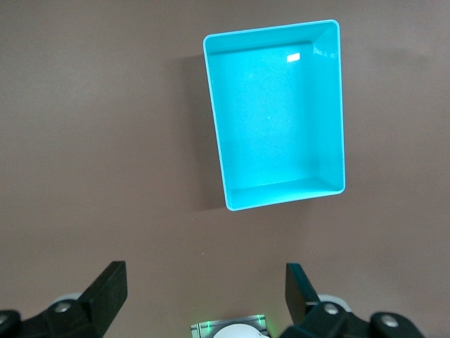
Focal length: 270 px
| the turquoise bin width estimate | 25.7 centimeters |
